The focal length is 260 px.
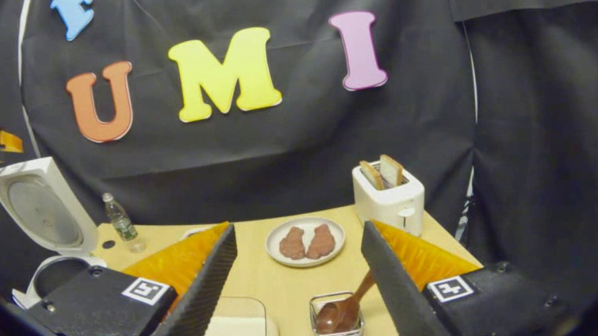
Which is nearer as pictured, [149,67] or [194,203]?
[149,67]

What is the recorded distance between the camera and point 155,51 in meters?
0.673

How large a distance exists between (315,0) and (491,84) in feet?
2.412

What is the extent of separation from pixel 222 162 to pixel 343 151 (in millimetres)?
418

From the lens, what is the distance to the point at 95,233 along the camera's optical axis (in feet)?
2.289

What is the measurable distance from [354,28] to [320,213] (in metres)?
0.700

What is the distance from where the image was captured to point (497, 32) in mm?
547

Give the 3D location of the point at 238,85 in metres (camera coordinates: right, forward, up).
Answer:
(-0.200, 0.772, 0.300)

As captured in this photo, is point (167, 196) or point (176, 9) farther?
point (167, 196)

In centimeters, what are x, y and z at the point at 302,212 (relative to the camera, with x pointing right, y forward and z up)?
(1.4, 94.0, -19.2)

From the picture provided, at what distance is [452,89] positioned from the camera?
796 millimetres

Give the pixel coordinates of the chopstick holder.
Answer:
(335, 321)

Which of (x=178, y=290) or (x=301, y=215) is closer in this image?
(x=178, y=290)

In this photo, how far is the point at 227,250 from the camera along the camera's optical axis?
0.133 metres

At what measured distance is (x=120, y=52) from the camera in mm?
639

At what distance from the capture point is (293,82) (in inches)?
30.92

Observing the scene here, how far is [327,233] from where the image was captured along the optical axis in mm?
646

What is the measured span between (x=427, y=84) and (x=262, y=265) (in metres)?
0.854
